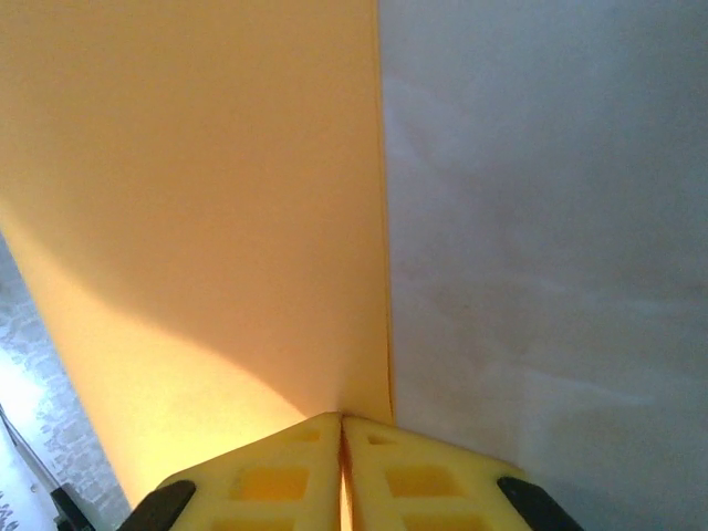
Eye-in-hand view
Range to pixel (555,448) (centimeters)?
6 centimeters

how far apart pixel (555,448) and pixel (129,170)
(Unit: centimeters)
10 centimeters

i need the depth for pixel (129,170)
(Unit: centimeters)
10 centimeters

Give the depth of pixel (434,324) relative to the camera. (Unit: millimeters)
66 millimeters

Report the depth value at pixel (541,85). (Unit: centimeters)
5 centimeters

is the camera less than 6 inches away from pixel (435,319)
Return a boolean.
True

